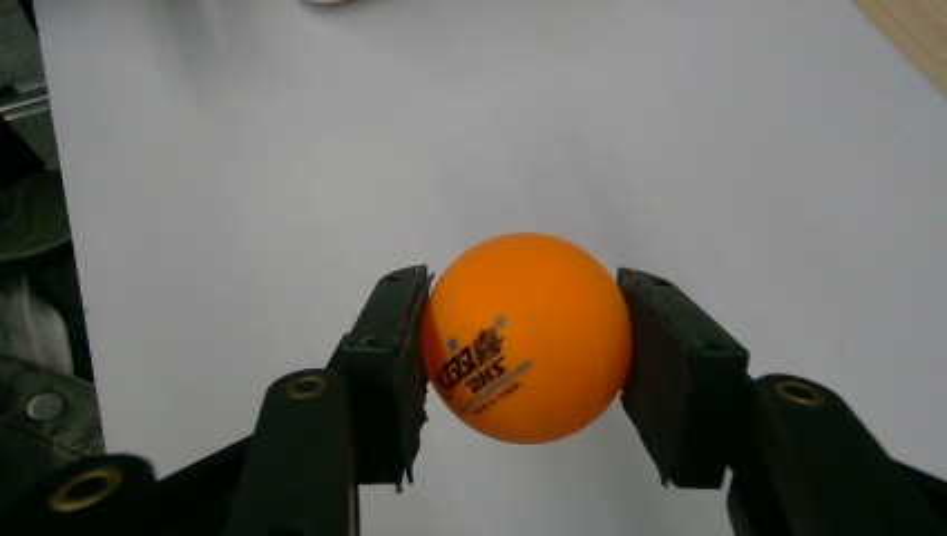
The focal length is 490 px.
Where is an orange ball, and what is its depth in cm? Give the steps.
Position in the image: (528, 320)
Edges: (452, 264), (601, 412)
Span in the image = sqrt((601 - 452)**2 + (412 - 264)**2) = 210 px
Physical span ~ 3.3 cm
Depth = focal length * physical span / span in the image = 490 * 3.3 / 210 = 7.7 cm
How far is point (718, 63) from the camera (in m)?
0.310
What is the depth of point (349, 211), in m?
0.268
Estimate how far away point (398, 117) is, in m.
0.291
